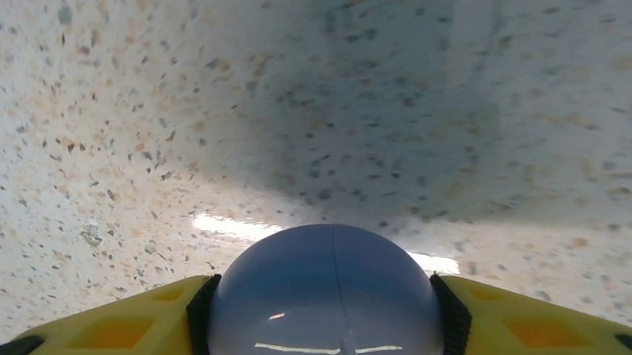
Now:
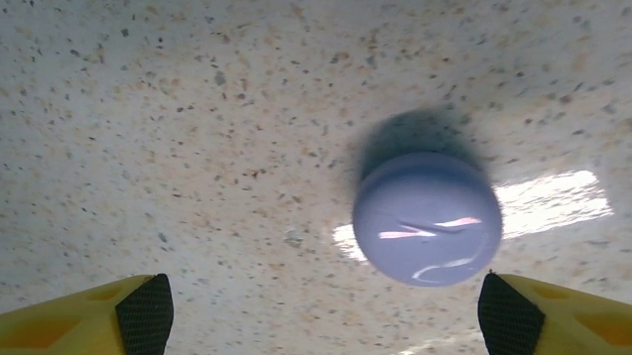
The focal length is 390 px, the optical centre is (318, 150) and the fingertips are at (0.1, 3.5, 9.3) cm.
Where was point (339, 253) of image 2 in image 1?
[139, 270]
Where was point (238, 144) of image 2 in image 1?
[62, 103]
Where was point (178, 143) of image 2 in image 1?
out of view
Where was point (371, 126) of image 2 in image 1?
[224, 156]
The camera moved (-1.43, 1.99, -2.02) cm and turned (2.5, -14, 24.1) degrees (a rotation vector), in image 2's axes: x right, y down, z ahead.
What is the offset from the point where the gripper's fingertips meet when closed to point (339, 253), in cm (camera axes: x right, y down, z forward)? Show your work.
In image 1: (139, 270)
Lens distortion: small
Without the rotation = (139, 270) rotated by (-2.5, 14, -24.1) degrees = (303, 322)
Shift in y = 322 - 253 = 69 px
Pixels from centre = 322 - 150 = 172 px
Depth = (focal length * move down - pixels from centre * move ahead) / shift = (390 * 1.99 - 172 * (-2.02)) / 69 = (776.1 - (-347.44)) / 69 = 1123.54 / 69 = 16.3 cm
Right of the camera = (x - centre x) * depth / focal length = (339 - 318) * 16.3 / 390 = 0.9 cm
Down from the camera = (y - centre y) * depth / focal length = (253 - 150) * 16.3 / 390 = 4.3 cm
Offset = (right, down, depth) - fingertips = (0.9, 4.3, 16.3) - (0.1, 3.5, 9.3) = (0.8, 0.8, 7.0) cm
If I closed now, would that point be between the fingertips? no
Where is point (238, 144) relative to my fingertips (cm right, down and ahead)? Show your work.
In image 1: (62, 103)
Lens distortion: small
Without the rotation = (62, 103) rotated by (-2.5, 14, -24.1) degrees = (185, 202)
Shift in y = 202 - 144 = 58 px
Pixels from centre = 202 - 150 = 52 px
Depth = (focal length * move down - pixels from centre * move ahead) / shift = (390 * 1.99 - 52 * (-2.02)) / 58 = (776.1 - (-105.04)) / 58 = 881.14 / 58 = 15.2 cm
Right of the camera = (x - centre x) * depth / focal length = (238 - 318) * 15.2 / 390 = -3.1 cm
Down from the camera = (y - centre y) * depth / focal length = (144 - 150) * 15.2 / 390 = -0.2 cm
Offset = (right, down, depth) - fingertips = (-3.1, -0.2, 15.2) - (0.1, 3.5, 9.3) = (-3.2, -3.7, 5.9) cm
If I closed now, would that point be between the fingertips? no
